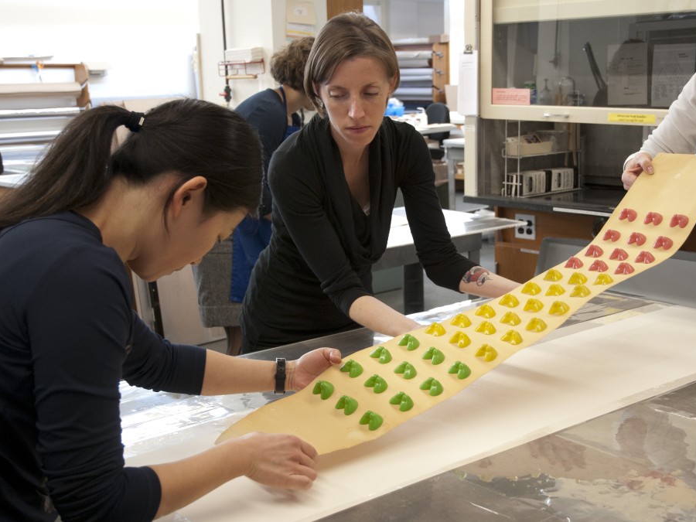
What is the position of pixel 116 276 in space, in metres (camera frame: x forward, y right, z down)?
(0.80, -0.23, 0.02)

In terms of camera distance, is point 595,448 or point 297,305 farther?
point 297,305

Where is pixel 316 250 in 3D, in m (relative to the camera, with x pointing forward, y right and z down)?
(1.46, -0.06, -0.02)

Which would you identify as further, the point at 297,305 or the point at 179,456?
the point at 297,305

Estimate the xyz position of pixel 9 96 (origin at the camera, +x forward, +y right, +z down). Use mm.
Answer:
(7075, -2922, -1427)

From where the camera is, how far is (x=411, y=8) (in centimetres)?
954

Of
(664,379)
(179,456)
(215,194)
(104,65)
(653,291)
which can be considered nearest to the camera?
(215,194)

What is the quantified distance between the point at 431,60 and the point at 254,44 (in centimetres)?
504

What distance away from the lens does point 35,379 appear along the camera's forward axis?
77 centimetres

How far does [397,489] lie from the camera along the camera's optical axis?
95 cm

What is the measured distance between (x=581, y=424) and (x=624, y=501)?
0.76ft

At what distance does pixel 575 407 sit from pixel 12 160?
695 cm

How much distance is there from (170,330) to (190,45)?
195 inches

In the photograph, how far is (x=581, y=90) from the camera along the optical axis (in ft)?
9.57

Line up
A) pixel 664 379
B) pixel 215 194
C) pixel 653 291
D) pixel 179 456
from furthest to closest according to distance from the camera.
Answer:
pixel 653 291
pixel 664 379
pixel 179 456
pixel 215 194

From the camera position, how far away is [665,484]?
0.94 metres

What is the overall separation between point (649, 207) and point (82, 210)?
3.98 feet

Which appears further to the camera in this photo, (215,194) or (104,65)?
(104,65)

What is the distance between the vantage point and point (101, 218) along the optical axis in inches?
34.1

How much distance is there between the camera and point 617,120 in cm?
259

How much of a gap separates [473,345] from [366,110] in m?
0.46

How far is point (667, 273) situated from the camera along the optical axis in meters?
2.60

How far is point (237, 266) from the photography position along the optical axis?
2.95 meters
